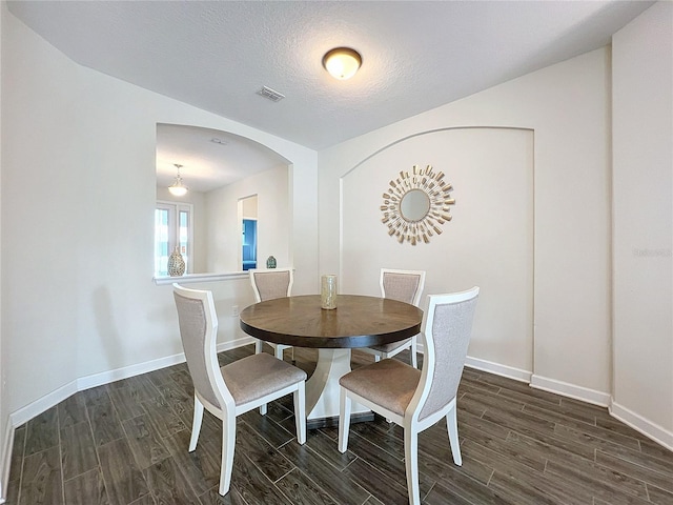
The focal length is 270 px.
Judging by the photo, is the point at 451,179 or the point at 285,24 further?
the point at 451,179

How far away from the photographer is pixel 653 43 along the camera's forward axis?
167 cm

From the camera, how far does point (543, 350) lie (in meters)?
2.25

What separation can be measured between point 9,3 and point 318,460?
3237 millimetres

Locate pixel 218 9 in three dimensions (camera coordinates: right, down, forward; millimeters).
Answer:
(-723, -1481, 1672)

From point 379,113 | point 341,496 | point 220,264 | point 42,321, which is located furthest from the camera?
point 220,264

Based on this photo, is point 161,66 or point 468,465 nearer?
point 468,465

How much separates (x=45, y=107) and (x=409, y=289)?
3143 millimetres

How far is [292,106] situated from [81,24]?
1.58 meters

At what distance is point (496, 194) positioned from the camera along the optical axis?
253cm

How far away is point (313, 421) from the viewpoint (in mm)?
1785

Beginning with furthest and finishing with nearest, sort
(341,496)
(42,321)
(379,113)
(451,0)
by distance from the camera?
(379,113), (42,321), (451,0), (341,496)

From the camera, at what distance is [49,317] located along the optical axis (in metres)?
2.02

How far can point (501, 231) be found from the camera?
2.51 meters

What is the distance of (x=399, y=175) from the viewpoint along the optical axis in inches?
126

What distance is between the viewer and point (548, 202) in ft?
7.27

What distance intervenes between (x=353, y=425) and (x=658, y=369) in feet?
6.20

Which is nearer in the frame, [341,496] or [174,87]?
[341,496]

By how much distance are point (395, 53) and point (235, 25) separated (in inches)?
44.3

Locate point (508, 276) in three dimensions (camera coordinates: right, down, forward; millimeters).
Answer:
(1553, 214, 2473)

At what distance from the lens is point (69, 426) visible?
1762 mm

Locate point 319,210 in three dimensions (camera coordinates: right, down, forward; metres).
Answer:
(-0.26, -0.62, 4.08)

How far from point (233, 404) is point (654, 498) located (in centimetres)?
200
